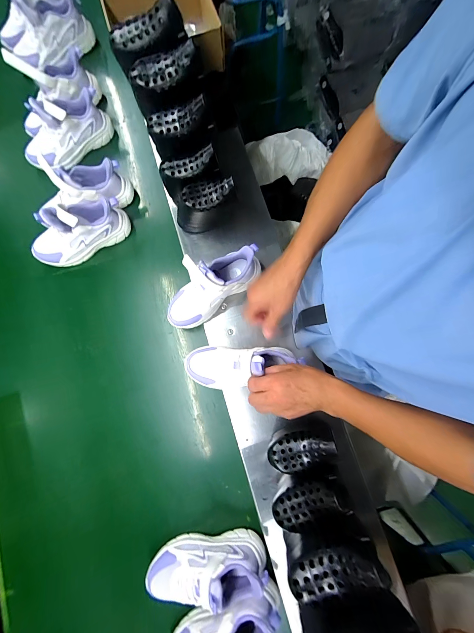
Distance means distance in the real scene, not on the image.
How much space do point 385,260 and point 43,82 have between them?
894mm

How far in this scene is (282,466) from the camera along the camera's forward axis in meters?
0.448

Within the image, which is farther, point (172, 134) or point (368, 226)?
point (172, 134)

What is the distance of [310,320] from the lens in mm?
448

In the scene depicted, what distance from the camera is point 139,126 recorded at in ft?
2.442

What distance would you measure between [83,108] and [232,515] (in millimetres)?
1044

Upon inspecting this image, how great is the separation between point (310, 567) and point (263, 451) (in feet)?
0.682

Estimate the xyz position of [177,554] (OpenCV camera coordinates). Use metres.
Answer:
(-0.121, 0.482, 0.526)

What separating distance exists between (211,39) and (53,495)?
45.34 inches

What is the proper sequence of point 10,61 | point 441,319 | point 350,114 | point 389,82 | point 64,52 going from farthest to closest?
point 350,114, point 64,52, point 10,61, point 389,82, point 441,319

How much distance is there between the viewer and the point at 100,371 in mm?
631

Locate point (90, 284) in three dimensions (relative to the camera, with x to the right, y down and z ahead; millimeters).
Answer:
(-379, -83, 675)

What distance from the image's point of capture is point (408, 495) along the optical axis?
1.001 metres

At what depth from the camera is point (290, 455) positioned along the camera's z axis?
45.1 cm

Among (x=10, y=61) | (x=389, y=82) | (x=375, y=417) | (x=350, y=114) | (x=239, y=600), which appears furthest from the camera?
(x=350, y=114)

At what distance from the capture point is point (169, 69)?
1.636 ft

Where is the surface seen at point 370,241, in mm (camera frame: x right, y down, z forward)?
(146, -81, 283)

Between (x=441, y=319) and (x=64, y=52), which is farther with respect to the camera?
(x=64, y=52)

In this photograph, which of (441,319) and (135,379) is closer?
(441,319)

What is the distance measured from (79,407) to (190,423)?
26.8 centimetres

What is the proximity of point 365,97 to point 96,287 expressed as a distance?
1.516 m

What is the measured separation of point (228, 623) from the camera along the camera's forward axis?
0.469 metres

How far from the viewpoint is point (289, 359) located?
49.8cm
